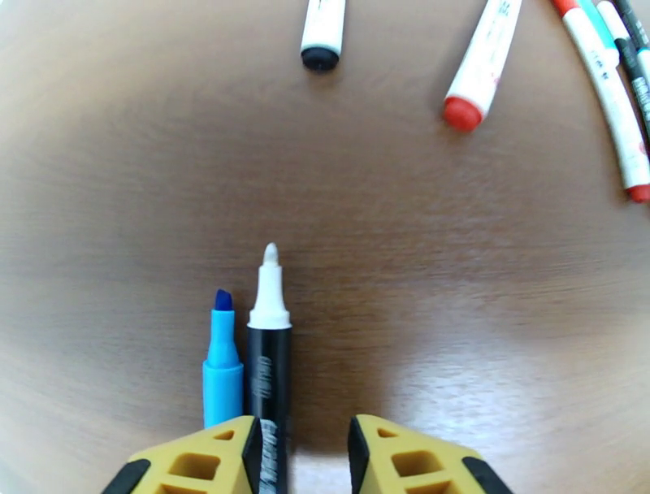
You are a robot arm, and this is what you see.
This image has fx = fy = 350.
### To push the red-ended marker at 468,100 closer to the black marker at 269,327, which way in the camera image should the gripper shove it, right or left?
Left

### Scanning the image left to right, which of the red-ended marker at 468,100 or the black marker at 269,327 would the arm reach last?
The red-ended marker

